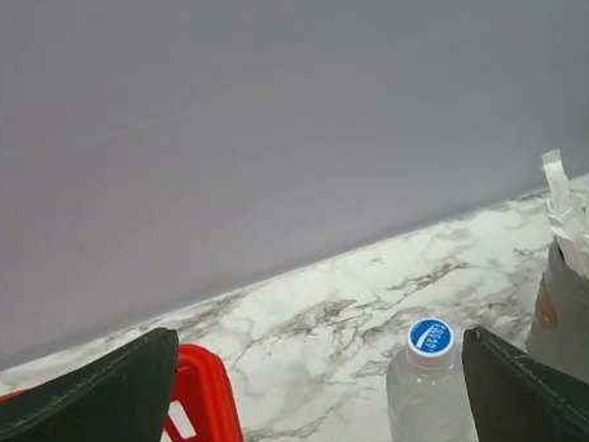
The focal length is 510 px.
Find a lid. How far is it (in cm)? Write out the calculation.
Position in the image: (431, 335)
Opposite edges: (430, 318), (430, 368)
Apparent size = 368 - 318 = 50 px
Real size ≈ 3.1 cm
Distance from the camera = focal length × real size / apparent size = 510 × 3.1 / 50 = 31.6 cm
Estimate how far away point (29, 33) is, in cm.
37.6
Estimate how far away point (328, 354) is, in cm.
56.0
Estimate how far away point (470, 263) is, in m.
0.618
